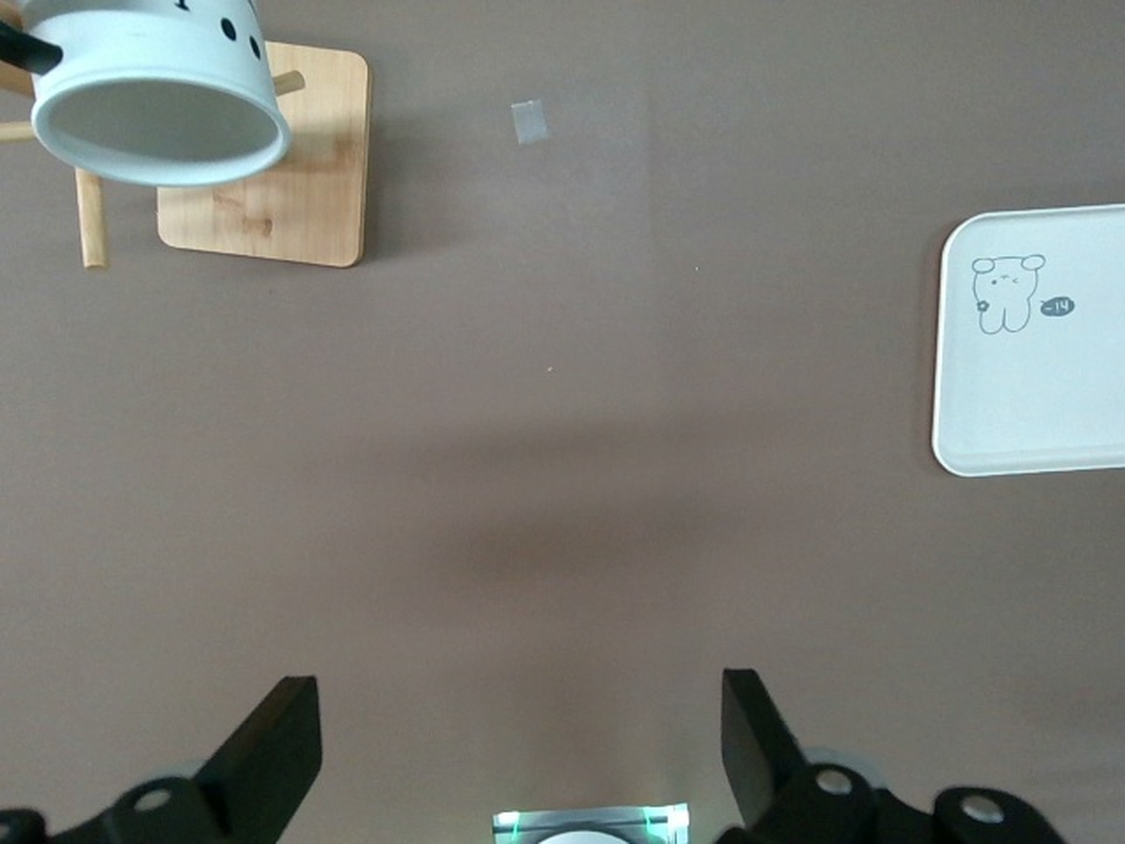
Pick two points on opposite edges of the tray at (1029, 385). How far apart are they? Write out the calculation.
Actual size ≈ 22.0 cm
Opposite edges: (1028, 211), (1028, 472)
Apparent size = 472 - 211 = 261 px
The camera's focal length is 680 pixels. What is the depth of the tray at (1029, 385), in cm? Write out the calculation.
Depth = focal length * actual size / apparent size = 680 * 22.0 / 261 = 57.3 cm
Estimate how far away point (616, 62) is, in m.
0.52
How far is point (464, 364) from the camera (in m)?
0.57
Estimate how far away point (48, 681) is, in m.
0.64
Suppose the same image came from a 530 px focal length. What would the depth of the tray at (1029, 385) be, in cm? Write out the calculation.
Depth = focal length * actual size / apparent size = 530 * 22.0 / 261 = 44.7 cm
